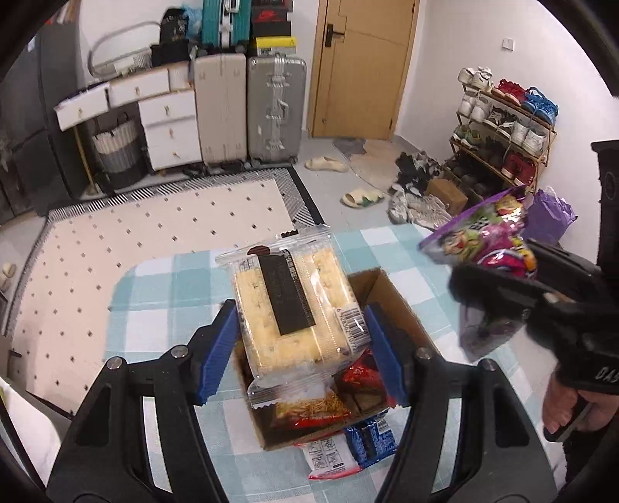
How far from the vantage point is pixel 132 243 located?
1.016 meters

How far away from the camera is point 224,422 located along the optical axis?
23.4 centimetres

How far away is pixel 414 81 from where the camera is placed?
1771mm

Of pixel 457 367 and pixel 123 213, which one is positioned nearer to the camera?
pixel 457 367

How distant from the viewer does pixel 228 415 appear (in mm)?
242

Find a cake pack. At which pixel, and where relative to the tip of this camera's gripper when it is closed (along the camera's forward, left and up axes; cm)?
(294, 310), offset (-2.1, 0.4, 0.3)

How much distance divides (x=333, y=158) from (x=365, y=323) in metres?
1.807

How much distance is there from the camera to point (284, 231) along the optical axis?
3.804 feet

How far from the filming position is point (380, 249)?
472mm

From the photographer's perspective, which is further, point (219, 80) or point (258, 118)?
point (258, 118)

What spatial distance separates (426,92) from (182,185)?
2.239 m

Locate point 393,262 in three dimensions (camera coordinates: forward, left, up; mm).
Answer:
(451, -181, -38)

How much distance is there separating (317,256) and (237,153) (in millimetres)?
1547

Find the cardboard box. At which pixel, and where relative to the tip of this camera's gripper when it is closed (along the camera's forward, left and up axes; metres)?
[391, 294], offset (0.145, -0.110, -0.028)

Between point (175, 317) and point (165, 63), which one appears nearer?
point (175, 317)

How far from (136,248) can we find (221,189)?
630mm

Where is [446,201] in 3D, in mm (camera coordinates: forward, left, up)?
(1252, -880, 259)

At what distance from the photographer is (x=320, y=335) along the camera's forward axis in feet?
0.339

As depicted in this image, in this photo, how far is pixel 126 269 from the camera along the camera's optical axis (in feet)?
2.960
